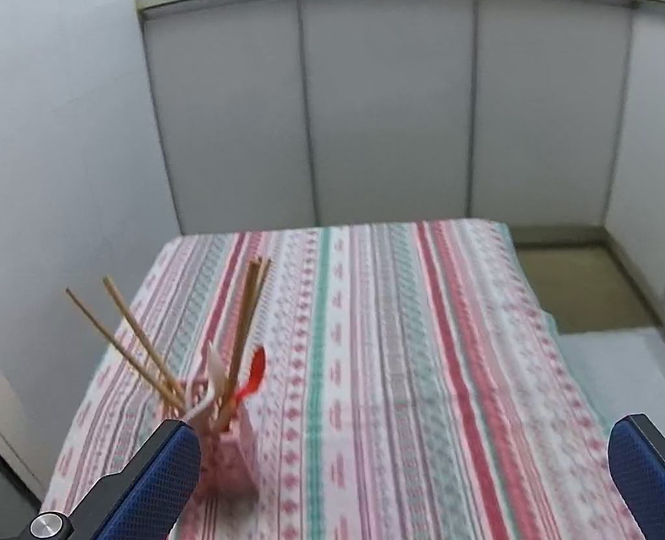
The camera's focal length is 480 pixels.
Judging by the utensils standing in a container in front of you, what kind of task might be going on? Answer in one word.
Organizing
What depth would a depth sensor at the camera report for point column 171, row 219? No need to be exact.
1.20 m
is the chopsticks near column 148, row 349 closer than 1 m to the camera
yes
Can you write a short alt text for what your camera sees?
A pink container of utensils stands on a cloth-covered table in front of pale wall panels.
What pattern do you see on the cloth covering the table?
It has stripes in red, pink, green, grey and white, with rows of small decorative motifs between them.
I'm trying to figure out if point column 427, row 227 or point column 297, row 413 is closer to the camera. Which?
point column 297, row 413
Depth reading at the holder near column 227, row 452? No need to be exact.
0.38 m
